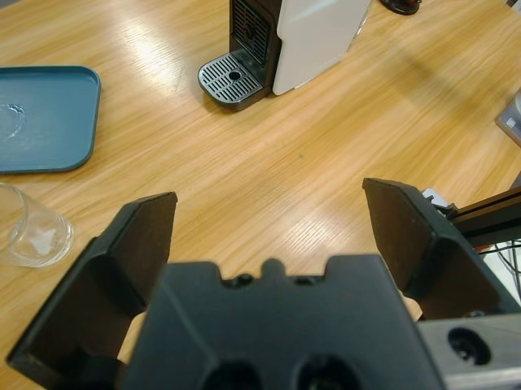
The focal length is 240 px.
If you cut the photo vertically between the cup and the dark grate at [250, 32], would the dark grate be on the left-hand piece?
No.
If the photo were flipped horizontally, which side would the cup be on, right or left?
Right.
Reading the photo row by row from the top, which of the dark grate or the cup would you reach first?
The dark grate.
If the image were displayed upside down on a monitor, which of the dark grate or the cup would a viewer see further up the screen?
The cup.
